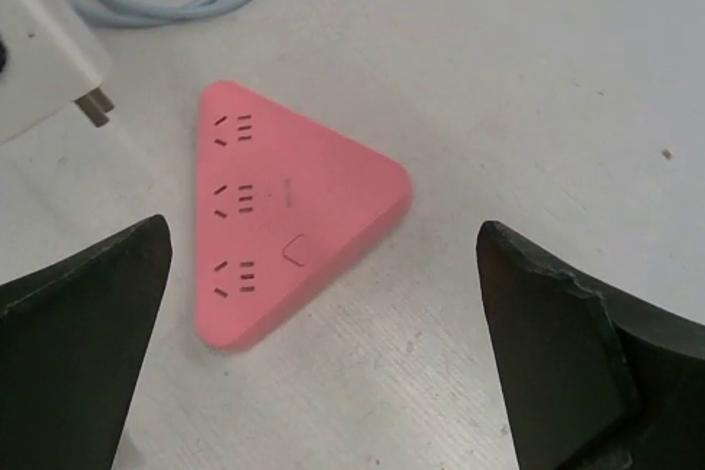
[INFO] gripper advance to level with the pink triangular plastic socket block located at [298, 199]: 10 centimetres.
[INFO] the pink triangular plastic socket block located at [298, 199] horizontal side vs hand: Left.
